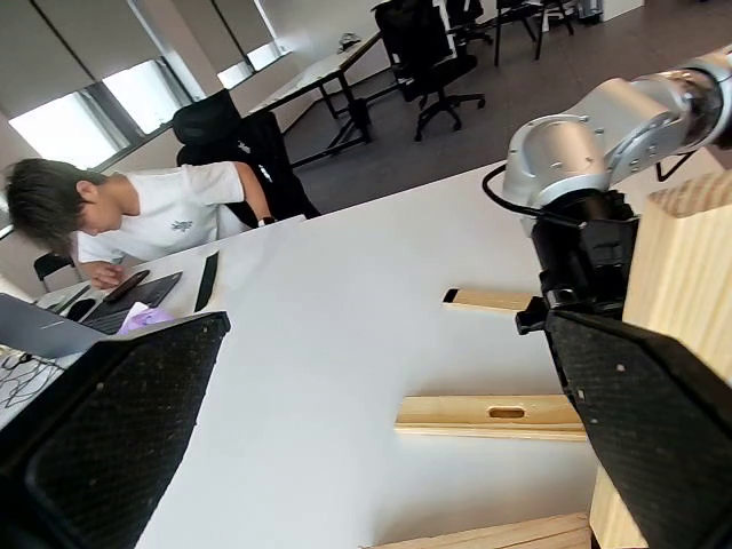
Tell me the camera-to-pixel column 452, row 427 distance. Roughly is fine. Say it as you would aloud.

three hundred twenty-five millimetres

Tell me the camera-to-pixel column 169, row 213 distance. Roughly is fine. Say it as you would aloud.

one thousand forty-eight millimetres

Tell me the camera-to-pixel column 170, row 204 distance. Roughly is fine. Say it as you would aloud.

one thousand thirty-eight millimetres

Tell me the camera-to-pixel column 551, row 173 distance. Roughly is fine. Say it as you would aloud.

two hundred twenty-nine millimetres

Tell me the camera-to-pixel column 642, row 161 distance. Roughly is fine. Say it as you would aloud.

two hundred fifty millimetres

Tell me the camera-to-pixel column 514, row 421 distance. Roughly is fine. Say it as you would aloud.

three hundred two millimetres

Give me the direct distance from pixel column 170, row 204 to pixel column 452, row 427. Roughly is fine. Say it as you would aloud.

one thousand sixty-seven millimetres

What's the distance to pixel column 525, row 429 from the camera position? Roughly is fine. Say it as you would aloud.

two hundred ninety-five millimetres

